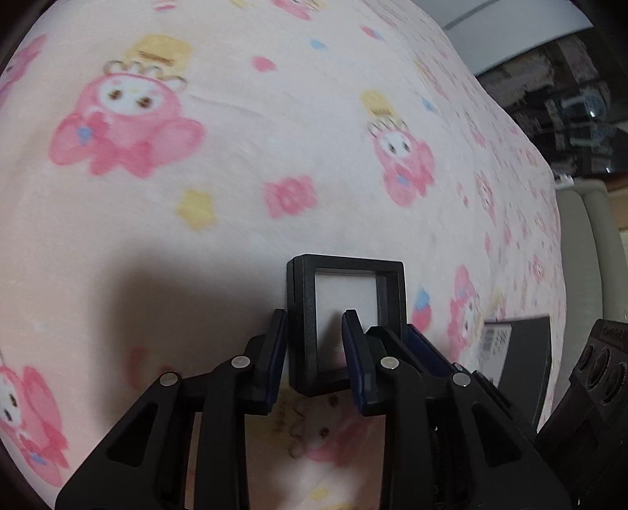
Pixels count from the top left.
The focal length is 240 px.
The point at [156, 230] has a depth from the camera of 9.0 centimetres.
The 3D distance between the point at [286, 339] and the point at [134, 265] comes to 7.7 centimetres.
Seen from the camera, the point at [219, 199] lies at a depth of 10.6 centimetres.
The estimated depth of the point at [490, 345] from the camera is 24.2 centimetres.
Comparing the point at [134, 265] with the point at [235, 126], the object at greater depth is the point at [235, 126].
